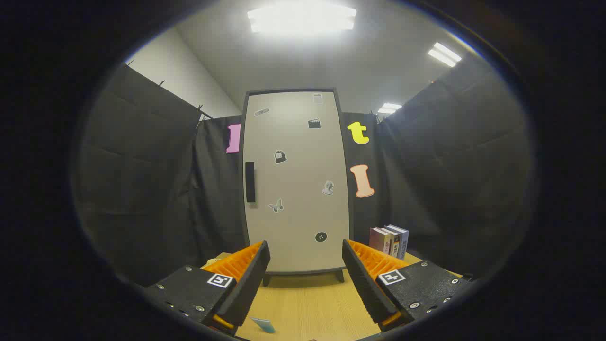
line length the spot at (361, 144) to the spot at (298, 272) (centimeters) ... 134
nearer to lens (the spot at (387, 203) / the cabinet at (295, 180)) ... cabinet at (295, 180)
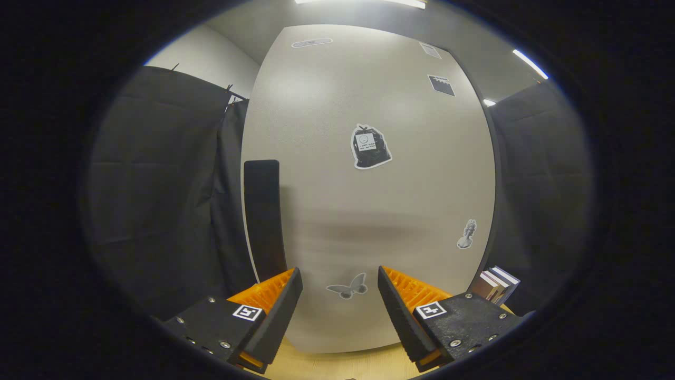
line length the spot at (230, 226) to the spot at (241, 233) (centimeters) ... 8
